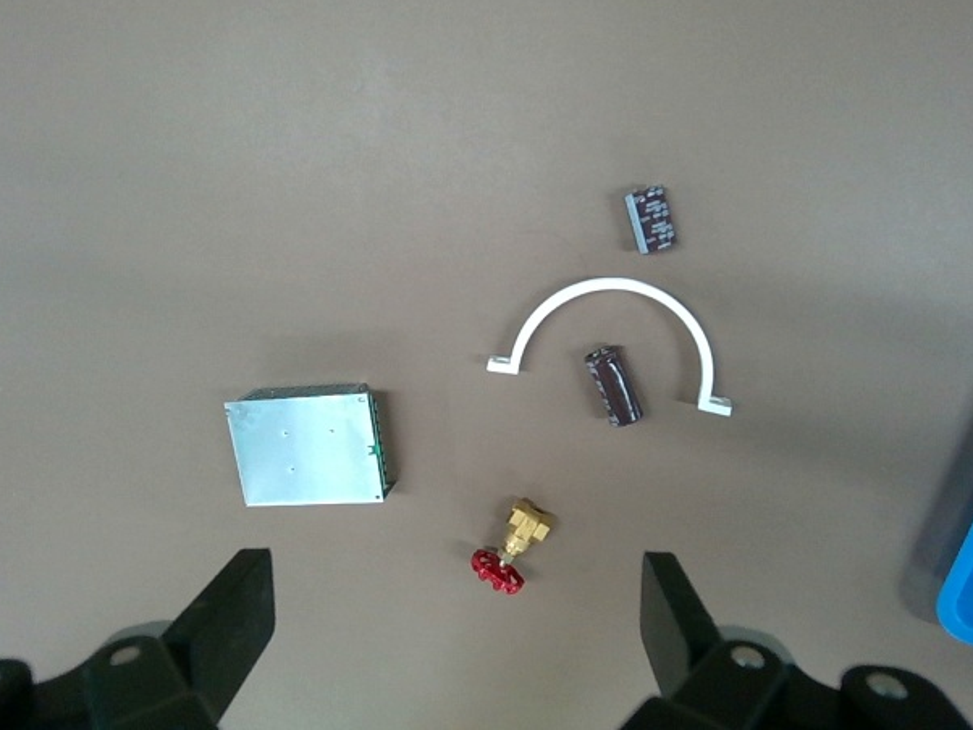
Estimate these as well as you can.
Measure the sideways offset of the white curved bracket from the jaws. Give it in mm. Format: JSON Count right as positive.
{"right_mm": 19}

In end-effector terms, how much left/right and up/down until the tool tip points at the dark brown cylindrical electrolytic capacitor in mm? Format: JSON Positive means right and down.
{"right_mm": 97, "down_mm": -22}

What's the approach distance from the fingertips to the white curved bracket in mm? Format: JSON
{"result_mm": 349}

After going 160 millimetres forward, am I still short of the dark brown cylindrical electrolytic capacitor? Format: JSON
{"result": true}

